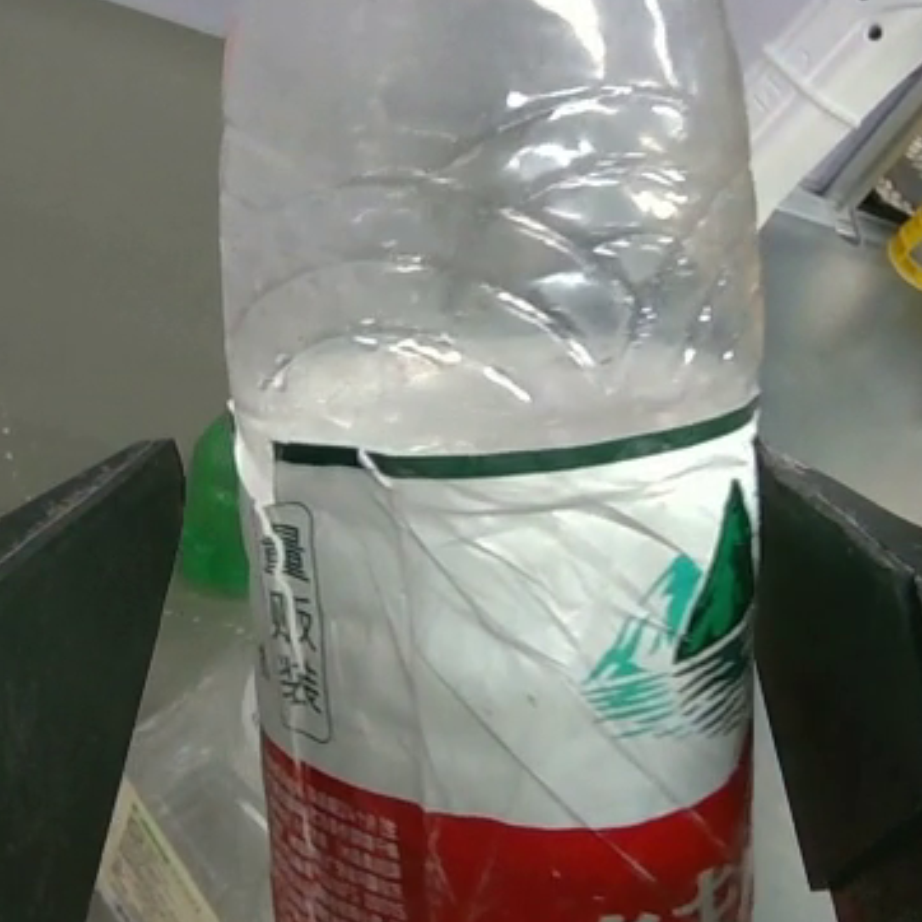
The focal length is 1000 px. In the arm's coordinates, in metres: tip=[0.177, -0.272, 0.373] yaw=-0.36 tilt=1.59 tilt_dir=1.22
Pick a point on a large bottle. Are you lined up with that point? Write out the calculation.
Large bottle: at (492, 296)
Where the gripper would land if lowered straight down: (447, 463)
Offset right in the image ~ -0.012 m (measured parallel to the ground, though from here the point appears right of the landing spot)
Offset up in the image ~ -0.020 m (measured parallel to the ground, though from here the point appears above the landing spot)
Image right, in the arm's axes = (cos(yaw), sin(yaw)) = (cos(-0.36), sin(-0.36)) = (0.936, -0.352)
Image up, in the arm's axes = (-sin(yaw), cos(yaw)) = (0.352, 0.936)
Move = offset right * image right + offset up * image up = -0.012 * (0.936, -0.352) + (-0.020) * (0.352, 0.936) = (-0.018, -0.014) m
Goal = tip + move = (0.177, -0.272) + (-0.018, -0.014) = (0.159, -0.286) m
Distance to move = sqrt((-0.018)**2 + (-0.014)**2) = 0.023 m
Lined up (within 0.02 m)? 0.023 >= 0.02, so no
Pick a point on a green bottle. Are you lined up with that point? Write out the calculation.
Green bottle: at (215, 569)
Where the gripper would land if lowered straight down: (447, 463)
Offset right in the image ~ -0.024 m
Offset up in the image ~ 0.144 m (measured parallel to the ground, though from here the point appears below the landing spot)
Image right, in the arm's axes = (cos(yaw), sin(yaw)) = (cos(-0.36), sin(-0.36)) = (0.936, -0.352)
Image up, in the arm's axes = (-sin(yaw), cos(yaw)) = (0.352, 0.936)
Move = offset right * image right + offset up * image up = -0.024 * (0.936, -0.352) + 0.144 * (0.352, 0.936) = (0.028, 0.143) m
Goal = tip + move = (0.177, -0.272) + (0.028, 0.143) = (0.205, -0.129) m
Distance to move = sqrt(0.028**2 + 0.143**2) = 0.146 m
Lined up (within 0.02 m)? 0.146 >= 0.02, so no
